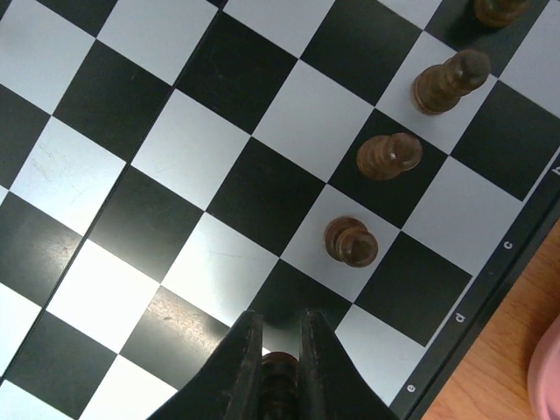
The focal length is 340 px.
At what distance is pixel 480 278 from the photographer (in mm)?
123

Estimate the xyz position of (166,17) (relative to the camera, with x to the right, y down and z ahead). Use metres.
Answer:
(-0.040, -0.067, 0.119)

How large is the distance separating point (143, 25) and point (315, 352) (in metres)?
0.12

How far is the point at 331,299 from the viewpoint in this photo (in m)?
0.12

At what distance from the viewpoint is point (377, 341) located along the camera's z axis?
0.411 ft

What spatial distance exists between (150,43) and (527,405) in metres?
0.21

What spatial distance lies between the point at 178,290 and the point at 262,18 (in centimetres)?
10.1

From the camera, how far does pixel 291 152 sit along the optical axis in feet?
0.40

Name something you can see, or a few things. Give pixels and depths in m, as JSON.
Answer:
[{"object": "board", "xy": [188, 149], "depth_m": 0.121}]

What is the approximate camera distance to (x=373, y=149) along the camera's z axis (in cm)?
10.8

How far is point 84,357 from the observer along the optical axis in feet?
0.42

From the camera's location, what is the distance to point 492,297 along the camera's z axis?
12.4 cm

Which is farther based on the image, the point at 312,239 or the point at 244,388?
the point at 312,239

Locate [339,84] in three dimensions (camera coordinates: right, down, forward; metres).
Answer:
(0.021, -0.044, 0.120)

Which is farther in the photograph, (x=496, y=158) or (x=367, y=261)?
(x=496, y=158)

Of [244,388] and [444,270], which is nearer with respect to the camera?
[244,388]

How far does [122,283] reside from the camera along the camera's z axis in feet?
0.41

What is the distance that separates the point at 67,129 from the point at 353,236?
106 millimetres
